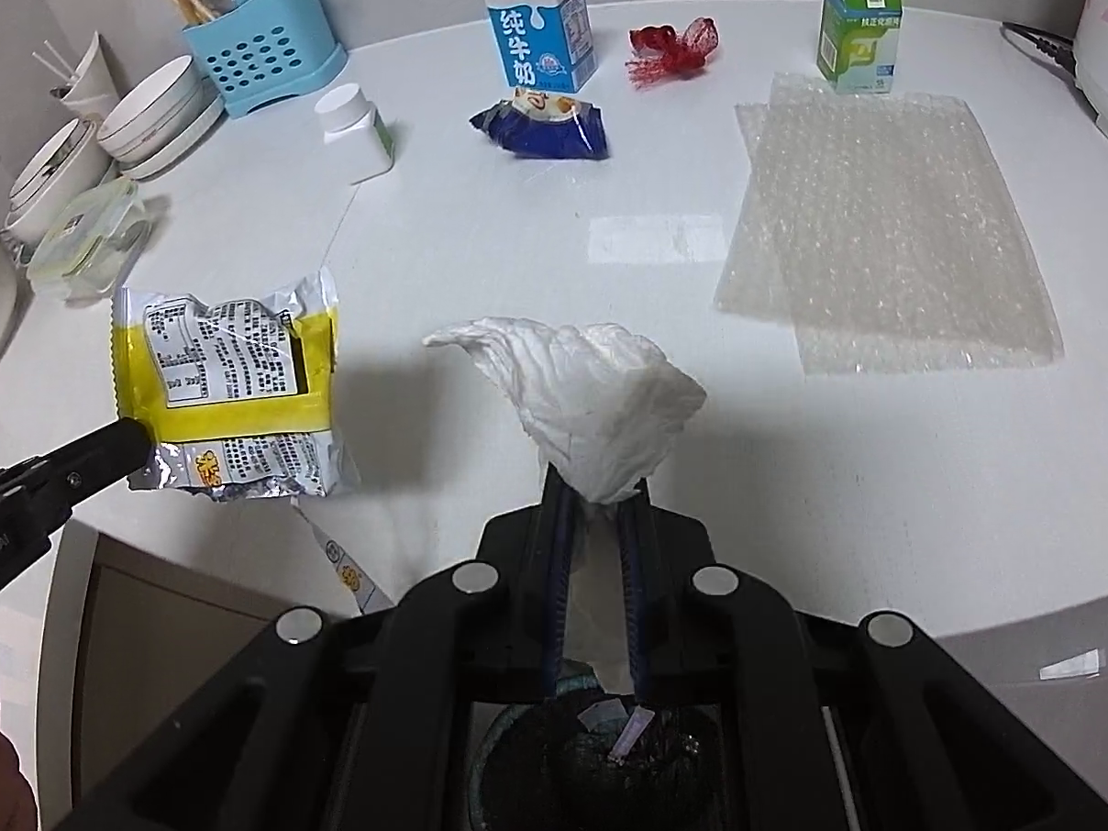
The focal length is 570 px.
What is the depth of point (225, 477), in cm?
16.0
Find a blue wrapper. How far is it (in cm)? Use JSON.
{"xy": [537, 125], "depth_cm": 34.8}
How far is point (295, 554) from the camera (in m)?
0.238
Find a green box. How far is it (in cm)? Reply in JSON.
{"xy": [858, 17], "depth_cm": 31.7}
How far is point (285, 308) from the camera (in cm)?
16.6
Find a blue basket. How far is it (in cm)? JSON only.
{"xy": [272, 46], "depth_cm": 45.9}
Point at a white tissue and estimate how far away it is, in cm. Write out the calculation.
Pixel: (603, 406)
Edges: (513, 318), (661, 461)
Span in the image = √((661 - 513)² + (461 - 318)²) = 206 px
Actual span ≈ 4.8 cm
Distance from the camera = focal length × actual span / span in the image = 570 × 4.8 / 206 = 13.3 cm
